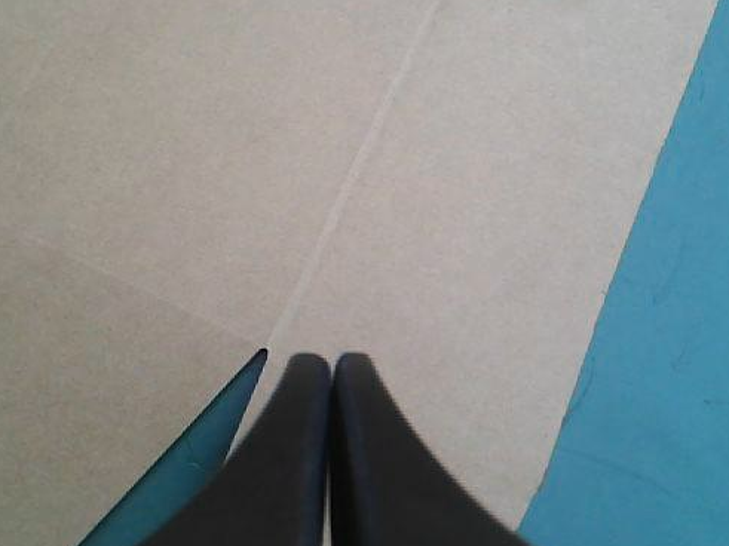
Question: Give me the depth of the point at (x=238, y=318). (in inches) Just the number.
Answer: 9.9

Question: What's the as-the-crow-flies distance from the point at (x=238, y=318) to the point at (x=422, y=67) (inches)? Just the number.
Answer: 4.5

Question: Quick check: how far is the point at (x=122, y=3) from the point at (x=395, y=46) (inches)? Just the number.
Answer: 4.1

Question: Using depth, how far is the point at (x=186, y=101) from the point at (x=106, y=129) (inches)? Just the number.
Answer: 1.2

Question: distance from camera to the point at (x=112, y=318) (inches)? Just the number.
Answer: 9.7

